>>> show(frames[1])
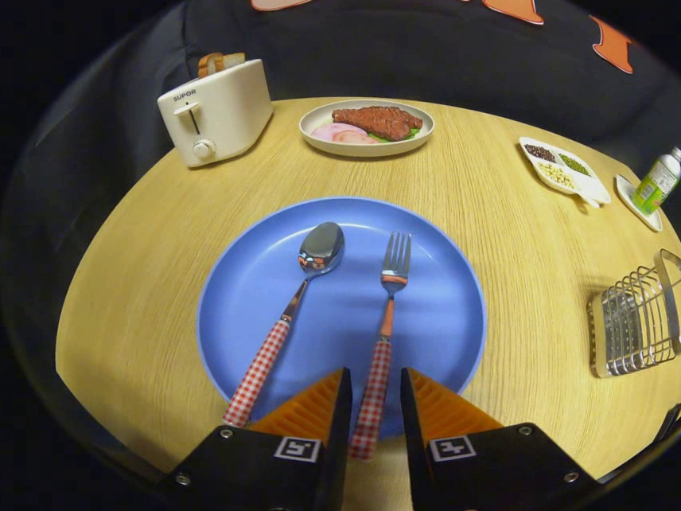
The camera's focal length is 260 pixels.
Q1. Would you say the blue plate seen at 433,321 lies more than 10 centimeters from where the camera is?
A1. Yep.

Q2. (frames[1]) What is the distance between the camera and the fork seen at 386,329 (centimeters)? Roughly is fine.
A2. 17 centimeters.

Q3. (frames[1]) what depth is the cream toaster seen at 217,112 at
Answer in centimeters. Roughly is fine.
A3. 27 centimeters.

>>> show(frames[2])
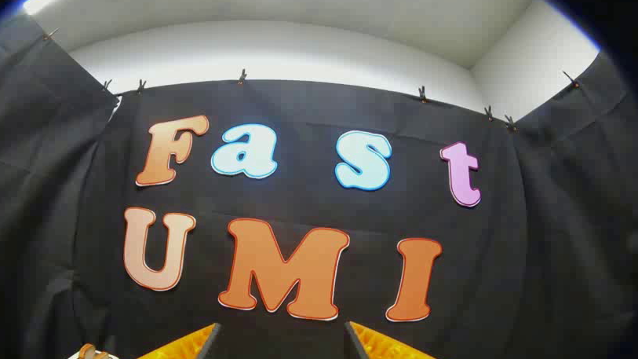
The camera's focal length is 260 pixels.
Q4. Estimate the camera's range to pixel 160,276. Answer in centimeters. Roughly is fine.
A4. 65 centimeters.

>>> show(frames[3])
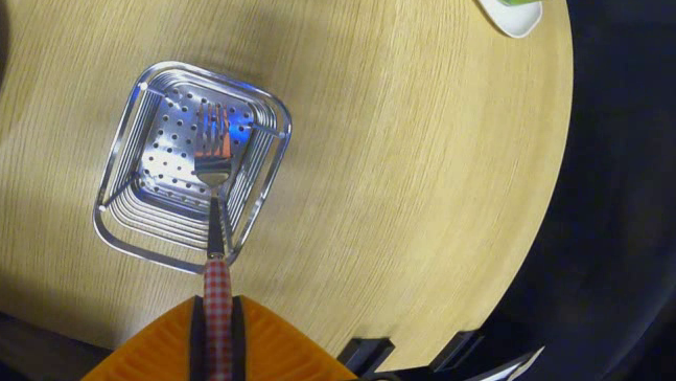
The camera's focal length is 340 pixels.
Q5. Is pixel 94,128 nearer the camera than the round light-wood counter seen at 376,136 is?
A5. Yep.

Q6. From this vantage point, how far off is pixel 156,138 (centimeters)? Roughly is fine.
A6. 21 centimeters.

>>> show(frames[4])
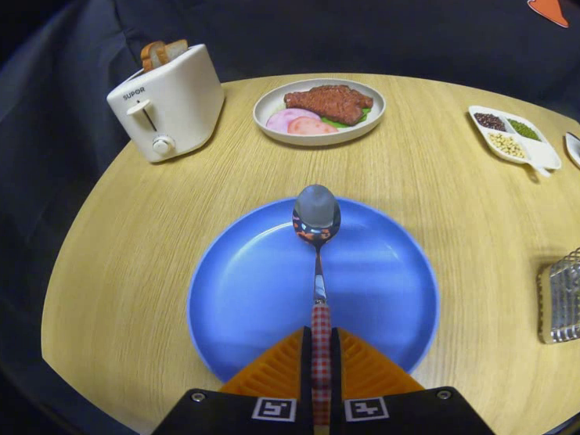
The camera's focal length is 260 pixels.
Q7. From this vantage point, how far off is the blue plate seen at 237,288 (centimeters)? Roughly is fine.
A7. 22 centimeters.

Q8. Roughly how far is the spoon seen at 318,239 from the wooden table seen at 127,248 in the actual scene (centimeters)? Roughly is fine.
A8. 26 centimeters.

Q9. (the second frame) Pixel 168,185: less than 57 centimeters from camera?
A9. Nope.

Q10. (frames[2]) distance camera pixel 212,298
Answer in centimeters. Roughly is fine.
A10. 64 centimeters.

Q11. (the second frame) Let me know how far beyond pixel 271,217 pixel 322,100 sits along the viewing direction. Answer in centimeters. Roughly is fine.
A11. 23 centimeters.

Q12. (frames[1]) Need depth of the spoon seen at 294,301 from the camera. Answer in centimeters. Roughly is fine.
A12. 18 centimeters.

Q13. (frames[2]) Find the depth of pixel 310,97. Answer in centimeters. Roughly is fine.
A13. 98 centimeters.

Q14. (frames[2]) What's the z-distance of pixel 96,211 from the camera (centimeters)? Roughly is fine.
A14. 71 centimeters.

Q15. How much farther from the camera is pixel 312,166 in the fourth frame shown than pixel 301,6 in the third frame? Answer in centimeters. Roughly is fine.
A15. 8 centimeters.

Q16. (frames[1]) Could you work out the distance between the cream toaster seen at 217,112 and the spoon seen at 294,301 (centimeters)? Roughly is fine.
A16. 31 centimeters.

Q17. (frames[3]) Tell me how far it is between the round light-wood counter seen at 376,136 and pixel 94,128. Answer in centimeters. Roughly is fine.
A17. 22 centimeters.

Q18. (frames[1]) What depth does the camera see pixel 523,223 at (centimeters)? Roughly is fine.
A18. 23 centimeters.

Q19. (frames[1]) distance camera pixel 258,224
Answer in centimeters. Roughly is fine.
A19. 21 centimeters.

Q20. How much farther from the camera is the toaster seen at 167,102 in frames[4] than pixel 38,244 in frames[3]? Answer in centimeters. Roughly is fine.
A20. 9 centimeters.

